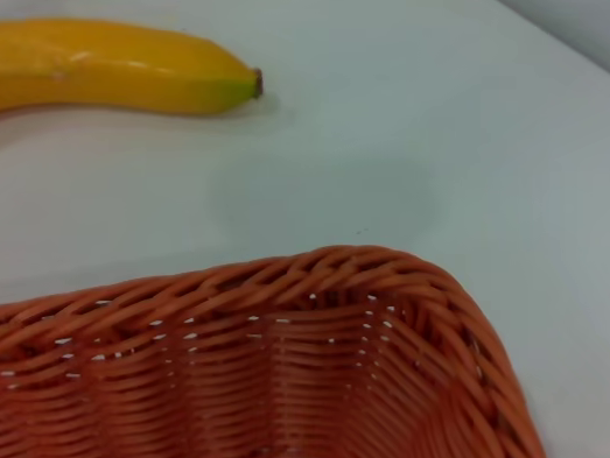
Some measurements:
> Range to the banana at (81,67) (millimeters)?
Its depth is about 287 mm.
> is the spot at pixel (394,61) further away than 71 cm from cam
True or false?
false
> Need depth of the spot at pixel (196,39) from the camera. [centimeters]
Close to 29.6 cm.
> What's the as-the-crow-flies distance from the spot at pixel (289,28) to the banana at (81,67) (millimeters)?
That's roughly 112 mm.
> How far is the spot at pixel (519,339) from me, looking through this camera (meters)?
0.260 m from the camera.
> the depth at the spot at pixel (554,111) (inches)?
About 12.7 in from the camera.
